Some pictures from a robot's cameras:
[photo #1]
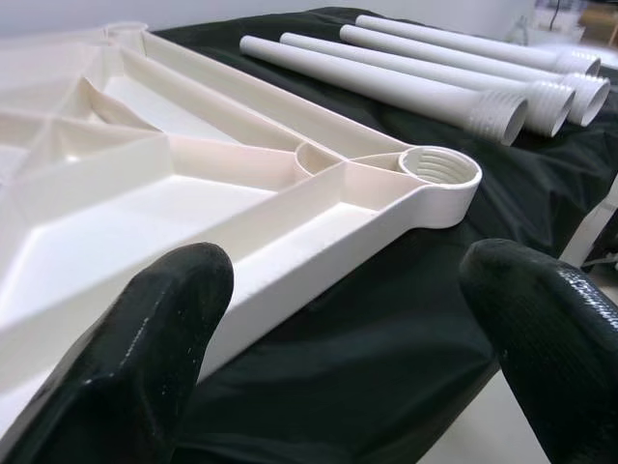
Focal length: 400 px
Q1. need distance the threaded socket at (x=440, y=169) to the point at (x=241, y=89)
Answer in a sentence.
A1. In the real scene, the threaded socket at (x=440, y=169) and the point at (x=241, y=89) are separated by 191 millimeters, point to point.

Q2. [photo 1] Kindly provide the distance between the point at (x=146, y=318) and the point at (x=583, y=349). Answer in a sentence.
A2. Measured in 3D, the distance from the point at (x=146, y=318) to the point at (x=583, y=349) is 70 millimeters.

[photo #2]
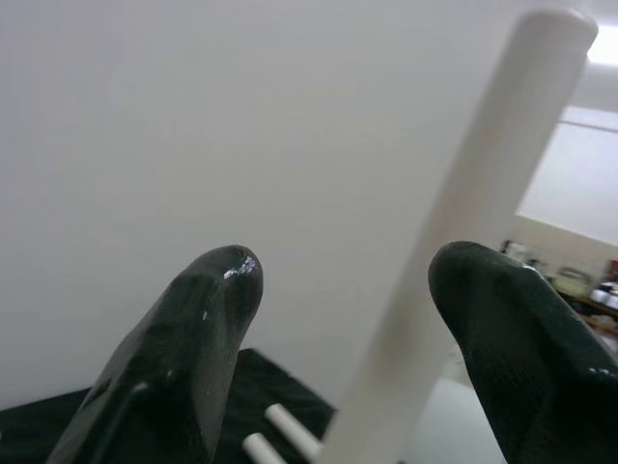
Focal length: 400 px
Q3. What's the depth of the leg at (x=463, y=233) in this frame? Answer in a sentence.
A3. From the look of it, the leg at (x=463, y=233) is 114 millimeters from the camera.

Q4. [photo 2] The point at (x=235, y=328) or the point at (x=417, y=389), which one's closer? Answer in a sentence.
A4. Between the point at (x=417, y=389) and the point at (x=235, y=328), the one more in the foreground is the point at (x=235, y=328).

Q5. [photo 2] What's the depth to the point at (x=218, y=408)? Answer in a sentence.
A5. In camera coordinates, the point at (x=218, y=408) has a depth of 71 millimeters.

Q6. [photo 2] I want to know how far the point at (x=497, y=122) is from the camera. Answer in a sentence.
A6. The estimated depth of the point at (x=497, y=122) from the camera is 108 millimeters.

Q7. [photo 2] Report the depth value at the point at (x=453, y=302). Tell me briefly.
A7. The point at (x=453, y=302) is at a depth of 92 millimeters.

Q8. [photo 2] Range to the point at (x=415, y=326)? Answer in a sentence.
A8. The camera sees the point at (x=415, y=326) at a depth of 114 millimeters.

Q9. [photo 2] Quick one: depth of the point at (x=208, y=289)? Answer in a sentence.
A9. The camera is separated from the point at (x=208, y=289) by 71 millimeters.

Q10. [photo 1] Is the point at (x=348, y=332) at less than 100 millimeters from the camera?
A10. No

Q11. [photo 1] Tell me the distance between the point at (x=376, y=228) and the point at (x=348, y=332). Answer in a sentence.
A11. As the crow flies, the point at (x=376, y=228) to the point at (x=348, y=332) is 56 millimeters.

